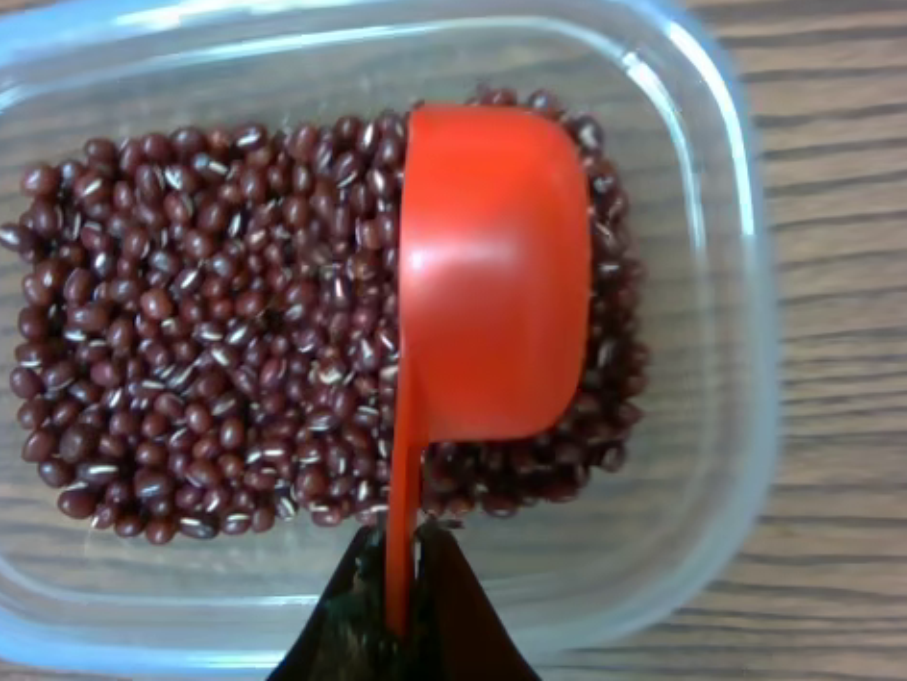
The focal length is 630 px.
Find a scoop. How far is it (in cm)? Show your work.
Pixel: (494, 237)
Edge pixels: (397, 369), (580, 377)
Span in pixels = sqrt((580 - 397)**2 + (377 - 369)**2) = 183 px
Real span ~ 2.9 cm
Depth = focal length * real span / span in pixels = 630 * 2.9 / 183 = 10.0 cm
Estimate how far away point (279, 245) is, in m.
0.13
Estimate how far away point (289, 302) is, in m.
0.13
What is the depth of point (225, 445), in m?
0.13
